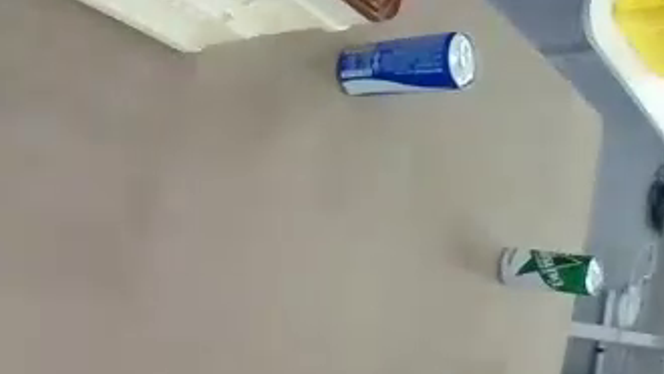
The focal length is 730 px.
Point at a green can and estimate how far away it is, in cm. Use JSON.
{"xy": [524, 268], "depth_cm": 95.6}
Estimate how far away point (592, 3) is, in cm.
116.8
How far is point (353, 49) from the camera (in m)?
0.694
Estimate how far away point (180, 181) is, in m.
0.556
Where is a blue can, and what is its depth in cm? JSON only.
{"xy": [425, 63], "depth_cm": 61.7}
